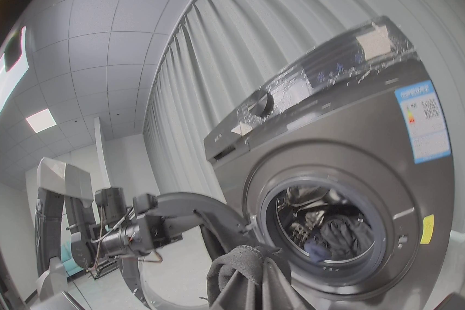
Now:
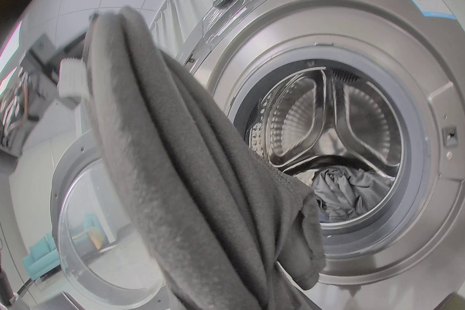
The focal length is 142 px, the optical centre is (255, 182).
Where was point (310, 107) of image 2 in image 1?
hidden
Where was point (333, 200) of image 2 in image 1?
[335, 243]
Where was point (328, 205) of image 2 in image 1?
[331, 246]
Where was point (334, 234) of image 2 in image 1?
[334, 268]
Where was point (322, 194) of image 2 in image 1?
[327, 238]
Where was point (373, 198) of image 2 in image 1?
[366, 241]
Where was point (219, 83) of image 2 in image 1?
[255, 175]
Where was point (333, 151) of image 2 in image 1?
[338, 202]
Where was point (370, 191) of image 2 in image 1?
[364, 235]
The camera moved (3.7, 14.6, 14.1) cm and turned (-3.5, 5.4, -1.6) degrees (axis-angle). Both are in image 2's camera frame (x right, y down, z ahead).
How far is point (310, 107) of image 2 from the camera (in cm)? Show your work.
Same point in image 1: hidden, so can't triangulate
Estimated depth: about 40.7 cm
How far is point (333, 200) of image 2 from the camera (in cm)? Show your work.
Same point in image 1: (335, 243)
Lens distortion: too large to triangulate
Estimated depth: about 32.6 cm
